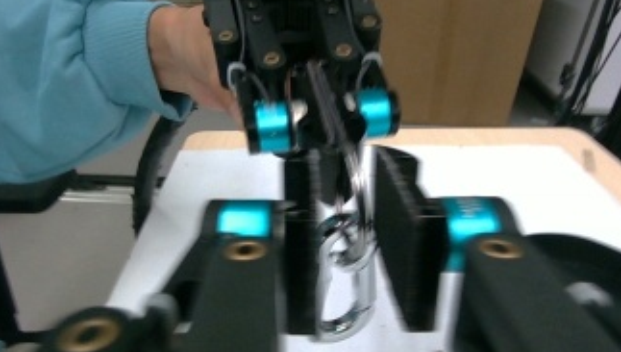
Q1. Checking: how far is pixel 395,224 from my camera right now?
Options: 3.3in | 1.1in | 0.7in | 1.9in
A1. 3.3in

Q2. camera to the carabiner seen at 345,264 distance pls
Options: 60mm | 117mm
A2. 117mm

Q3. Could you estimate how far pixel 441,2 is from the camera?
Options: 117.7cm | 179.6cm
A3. 179.6cm

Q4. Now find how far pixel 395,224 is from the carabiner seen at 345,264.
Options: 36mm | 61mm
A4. 36mm

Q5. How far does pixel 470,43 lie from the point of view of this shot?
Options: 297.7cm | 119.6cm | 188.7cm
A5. 188.7cm

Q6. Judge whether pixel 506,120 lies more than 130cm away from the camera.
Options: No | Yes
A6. Yes

